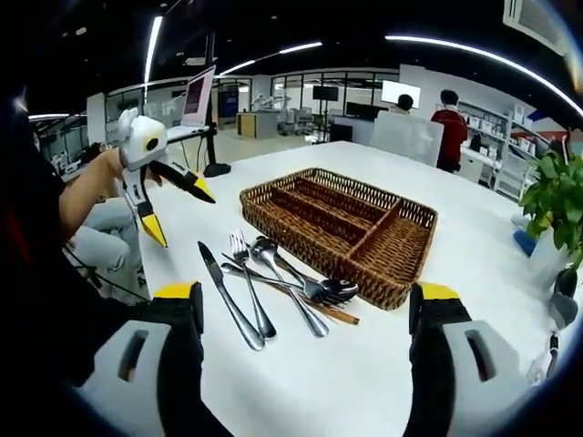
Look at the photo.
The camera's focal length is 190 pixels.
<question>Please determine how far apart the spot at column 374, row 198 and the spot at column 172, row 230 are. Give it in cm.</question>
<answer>46 cm</answer>
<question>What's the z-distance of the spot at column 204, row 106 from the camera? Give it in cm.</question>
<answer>58 cm</answer>
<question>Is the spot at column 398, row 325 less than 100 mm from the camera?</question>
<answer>no</answer>
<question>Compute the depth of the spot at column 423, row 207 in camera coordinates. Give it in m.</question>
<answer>0.36 m</answer>
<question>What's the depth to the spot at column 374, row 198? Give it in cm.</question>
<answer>44 cm</answer>
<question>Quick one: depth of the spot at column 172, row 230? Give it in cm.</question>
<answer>34 cm</answer>
